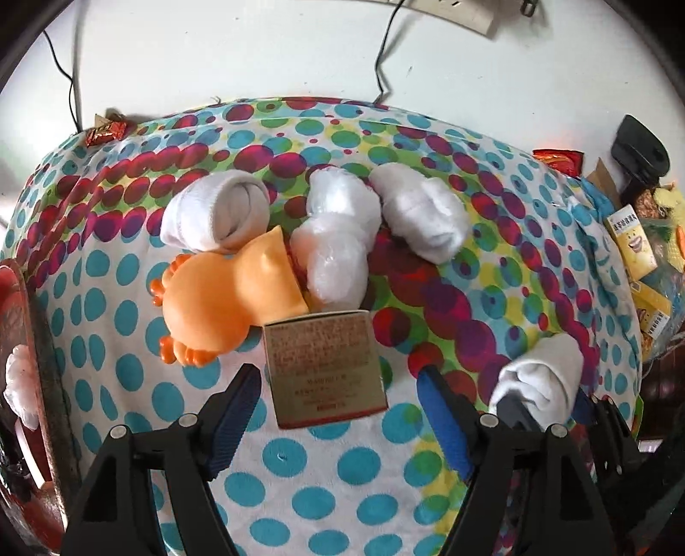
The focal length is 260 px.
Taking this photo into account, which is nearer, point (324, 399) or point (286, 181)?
point (324, 399)

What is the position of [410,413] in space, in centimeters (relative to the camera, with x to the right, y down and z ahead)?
(4.2, 6.9, 13.7)

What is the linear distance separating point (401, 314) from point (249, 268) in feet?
0.30

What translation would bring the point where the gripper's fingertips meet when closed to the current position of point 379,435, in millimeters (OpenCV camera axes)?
(24, 45, 2)

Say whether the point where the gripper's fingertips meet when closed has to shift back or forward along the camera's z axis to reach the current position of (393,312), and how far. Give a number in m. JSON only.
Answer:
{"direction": "forward", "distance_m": 0.023}

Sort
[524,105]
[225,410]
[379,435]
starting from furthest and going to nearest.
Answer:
[524,105]
[379,435]
[225,410]

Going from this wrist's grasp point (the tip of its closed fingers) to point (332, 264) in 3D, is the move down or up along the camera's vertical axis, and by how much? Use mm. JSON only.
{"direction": "up", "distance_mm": 48}

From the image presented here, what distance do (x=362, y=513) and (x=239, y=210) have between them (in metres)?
0.18

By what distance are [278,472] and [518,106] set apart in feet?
1.24

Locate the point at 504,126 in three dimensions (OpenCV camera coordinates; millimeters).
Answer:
(187, -190, 205)

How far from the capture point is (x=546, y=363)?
11.2 centimetres

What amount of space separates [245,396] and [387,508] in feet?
0.37

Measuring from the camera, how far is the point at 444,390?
0.09 m

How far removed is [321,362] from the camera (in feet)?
0.32

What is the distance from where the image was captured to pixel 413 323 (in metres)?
0.15

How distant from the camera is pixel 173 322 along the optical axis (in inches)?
4.05

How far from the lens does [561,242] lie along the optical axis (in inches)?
7.44

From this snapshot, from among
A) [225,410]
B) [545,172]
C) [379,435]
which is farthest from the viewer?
[545,172]

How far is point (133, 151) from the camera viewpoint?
0.577 ft

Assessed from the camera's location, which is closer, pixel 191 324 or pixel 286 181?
pixel 191 324

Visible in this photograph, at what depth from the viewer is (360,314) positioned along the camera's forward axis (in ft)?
0.35

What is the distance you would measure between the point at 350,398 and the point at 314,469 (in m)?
0.07

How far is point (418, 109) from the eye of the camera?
0.21m

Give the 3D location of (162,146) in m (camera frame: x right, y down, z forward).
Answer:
(-0.167, -0.141, 0.178)

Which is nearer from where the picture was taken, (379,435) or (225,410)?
(225,410)

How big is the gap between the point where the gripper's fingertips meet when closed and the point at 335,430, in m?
0.04
